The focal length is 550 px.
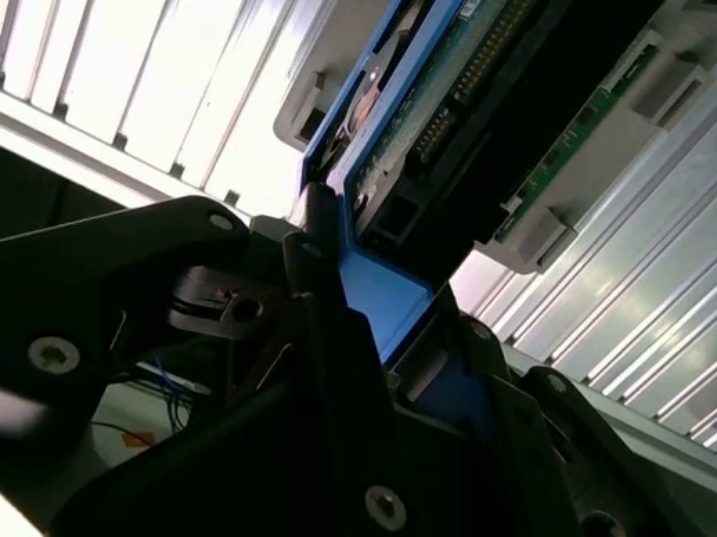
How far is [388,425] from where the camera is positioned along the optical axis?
0.256ft

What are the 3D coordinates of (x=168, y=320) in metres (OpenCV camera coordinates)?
(-0.037, 0.010, 0.105)

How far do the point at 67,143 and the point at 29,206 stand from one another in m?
1.06

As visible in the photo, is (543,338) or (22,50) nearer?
(22,50)

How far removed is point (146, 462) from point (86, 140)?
33.8cm

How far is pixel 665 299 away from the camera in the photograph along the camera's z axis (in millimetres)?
417

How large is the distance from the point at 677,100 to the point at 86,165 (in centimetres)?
36.5

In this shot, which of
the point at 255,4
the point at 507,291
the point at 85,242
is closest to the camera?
the point at 85,242

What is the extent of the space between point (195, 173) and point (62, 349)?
0.31m

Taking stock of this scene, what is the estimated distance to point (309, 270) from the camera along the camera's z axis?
109mm

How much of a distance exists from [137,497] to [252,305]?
5.6cm

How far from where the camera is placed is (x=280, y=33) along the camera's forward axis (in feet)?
1.05

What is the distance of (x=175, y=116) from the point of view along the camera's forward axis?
342 mm

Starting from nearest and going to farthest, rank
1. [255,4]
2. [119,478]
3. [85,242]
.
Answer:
[119,478]
[85,242]
[255,4]

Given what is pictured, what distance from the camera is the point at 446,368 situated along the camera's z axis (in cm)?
12.0

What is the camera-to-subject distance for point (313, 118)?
0.32 m

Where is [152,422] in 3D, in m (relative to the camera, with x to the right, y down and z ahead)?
(-0.522, 0.392, 1.348)

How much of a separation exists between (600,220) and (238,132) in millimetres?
250

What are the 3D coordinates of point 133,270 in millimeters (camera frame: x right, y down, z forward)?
(-38, 0, 90)

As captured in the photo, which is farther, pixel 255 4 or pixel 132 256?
pixel 255 4

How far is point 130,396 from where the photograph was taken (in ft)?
4.30

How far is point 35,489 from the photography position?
0.06 meters

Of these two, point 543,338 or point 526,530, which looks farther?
point 543,338
